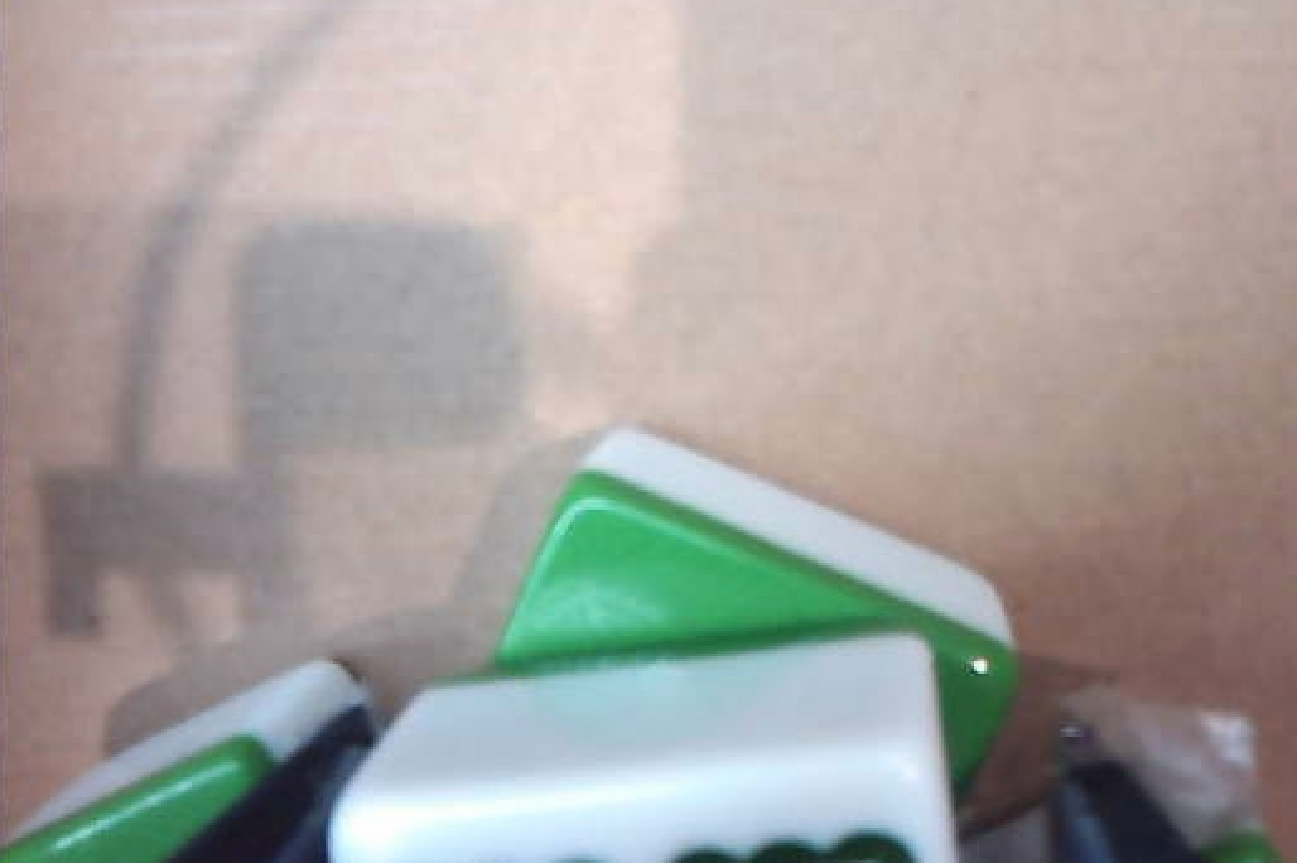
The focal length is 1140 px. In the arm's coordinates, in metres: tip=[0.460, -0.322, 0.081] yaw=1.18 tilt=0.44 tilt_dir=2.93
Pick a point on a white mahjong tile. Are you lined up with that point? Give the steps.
White mahjong tile: pixel (652, 775)
Spot straight below the gripper: (706, 754)
Offset right in the picture ≈ -0.001 m
Offset up in the picture ≈ 0.006 m
Picture right, in the arm's axes = (cos(yaw), sin(yaw)) = (cos(1.18), sin(1.18)) = (0.381, 0.925)
Picture up, in the arm's axes = (-sin(yaw), cos(yaw)) = (-0.925, 0.381)
Move = offset right × picture right + offset up × picture up = -0.001 × (0.381, 0.925) + 0.006 × (-0.925, 0.381) = (-0.006, 0.001) m
New position = tip + move = (0.460, -0.322) + (-0.006, 0.001) = (0.454, -0.321) m
Distance to move = √((-0.006)² + 0.001²) = 0.006 m
Lined up (within 0.02 m)? 0.006 < 0.02, so yes
